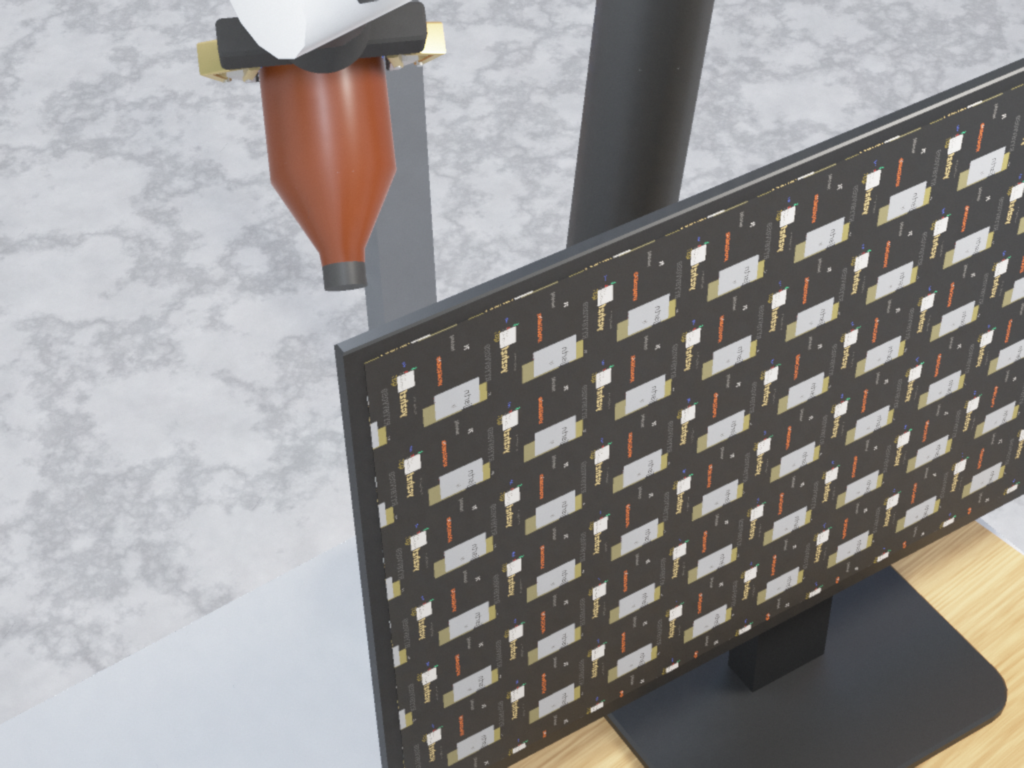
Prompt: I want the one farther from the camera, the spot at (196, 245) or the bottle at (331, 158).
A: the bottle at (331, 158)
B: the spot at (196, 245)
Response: B: the spot at (196, 245)

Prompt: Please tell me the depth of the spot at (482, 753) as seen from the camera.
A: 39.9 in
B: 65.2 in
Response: A: 39.9 in

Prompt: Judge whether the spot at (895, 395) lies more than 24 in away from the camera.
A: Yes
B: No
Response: A: Yes

